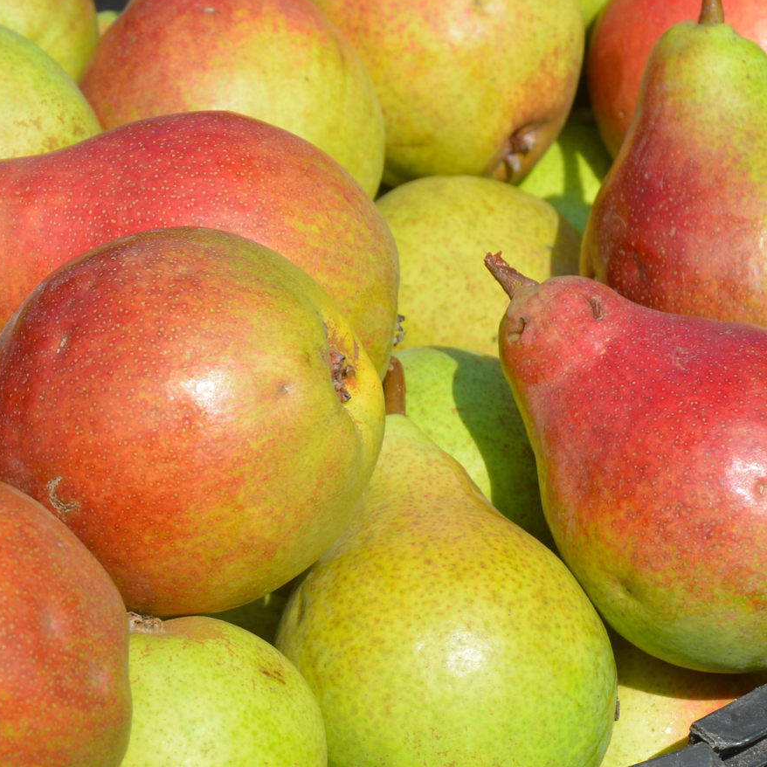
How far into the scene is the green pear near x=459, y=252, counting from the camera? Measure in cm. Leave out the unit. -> 34.4
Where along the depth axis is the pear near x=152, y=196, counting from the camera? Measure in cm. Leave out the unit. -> 26.3
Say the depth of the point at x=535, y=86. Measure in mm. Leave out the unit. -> 365
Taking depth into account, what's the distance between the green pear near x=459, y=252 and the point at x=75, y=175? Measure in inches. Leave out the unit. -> 4.2
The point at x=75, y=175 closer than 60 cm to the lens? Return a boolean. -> True
